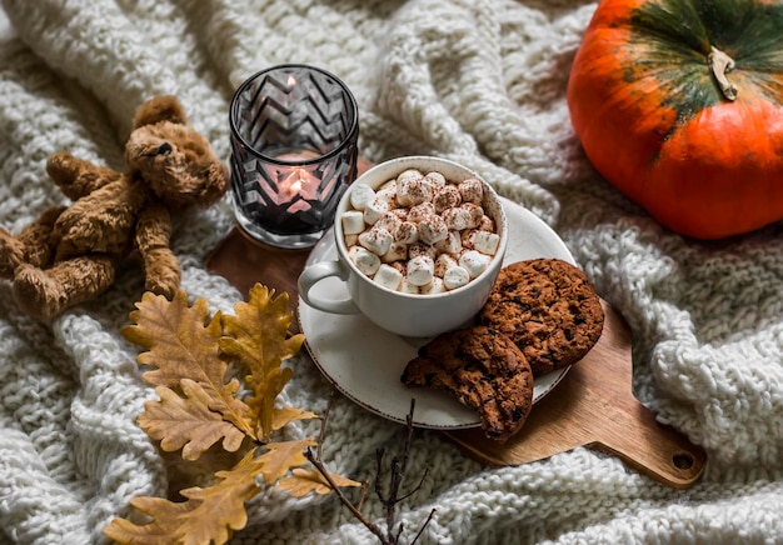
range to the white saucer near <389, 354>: 32.9in
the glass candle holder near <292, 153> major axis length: 4.3in
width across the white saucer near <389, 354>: 6.0in
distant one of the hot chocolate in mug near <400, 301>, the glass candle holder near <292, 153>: the glass candle holder
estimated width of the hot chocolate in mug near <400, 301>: 3.8in
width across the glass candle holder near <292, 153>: 2.9in
